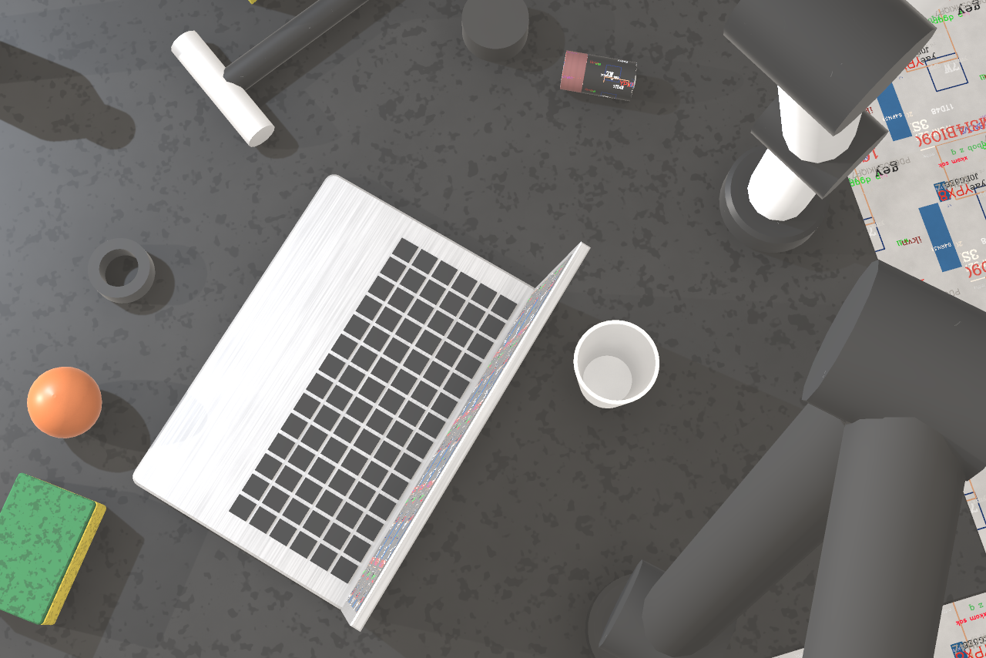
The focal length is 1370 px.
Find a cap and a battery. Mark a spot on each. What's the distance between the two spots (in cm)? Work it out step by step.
Cap: at (494, 28), depth ~ 116.4 cm
Battery: at (598, 75), depth ~ 115.1 cm
Difference in the image plane ~ 9.7 cm
Depth difference = 116.4 - 115.1 = 1.3 cm
Straight-line distance = sqrt(difference in the image plane**2 + depth difference**2) = sqrt(9.7**2 + 1.3**2) = 9.8 cm
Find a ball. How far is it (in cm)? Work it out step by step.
Location: (64, 402)
Edges: (28, 409), (100, 395)
Size in the image = sqrt((100 - 28)**2 + (409 - 395)**2) = 73 px
Real size ~ 5.5 cm
Depth = focal length * real size / size in the image = 1370 * 5.5 / 73 = 103.2 cm
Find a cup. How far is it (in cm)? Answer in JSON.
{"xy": [615, 364], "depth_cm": 112.4}
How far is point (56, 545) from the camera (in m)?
1.053
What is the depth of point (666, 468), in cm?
111.0
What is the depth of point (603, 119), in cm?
117.6
